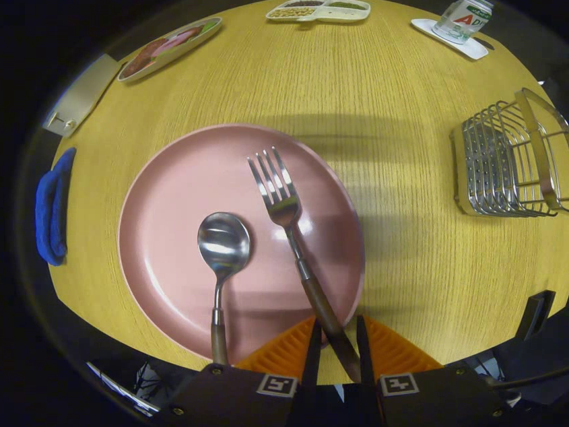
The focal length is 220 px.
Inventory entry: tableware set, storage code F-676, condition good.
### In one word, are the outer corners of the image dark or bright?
Dark

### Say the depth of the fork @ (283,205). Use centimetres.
~15.4 centimeters

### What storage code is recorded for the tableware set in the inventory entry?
The storage code recorded for the tableware set is F-676.

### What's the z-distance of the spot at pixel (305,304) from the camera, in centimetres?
~14.6 centimeters

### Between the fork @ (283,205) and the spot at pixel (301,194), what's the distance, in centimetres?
~1.5 centimeters

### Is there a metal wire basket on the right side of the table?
Yes, there is a metal wire basket on the right side of the table.

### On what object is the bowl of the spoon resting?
On the pink plate

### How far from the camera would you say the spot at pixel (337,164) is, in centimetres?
~16.2 centimeters

